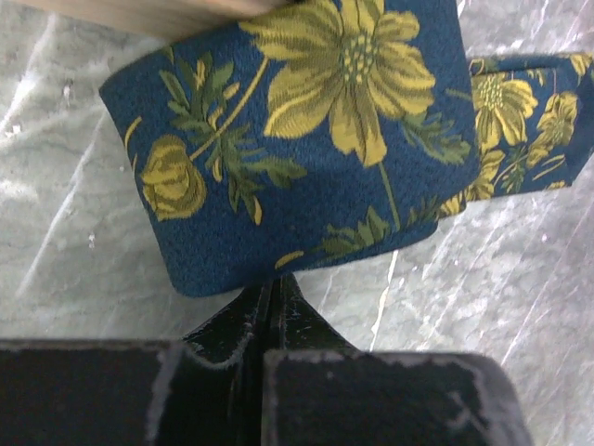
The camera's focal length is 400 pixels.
The real-world distance between the roll at [300, 139] and point [234, 115] is approximately 0.015 m.
Given point [234, 115] and point [552, 204], the farther one from the lens is point [552, 204].
The distance between the camera and point [469, 174] comes out to 0.101 m.
The roll at [300, 139] lies at roughly 0.084 m from the camera.
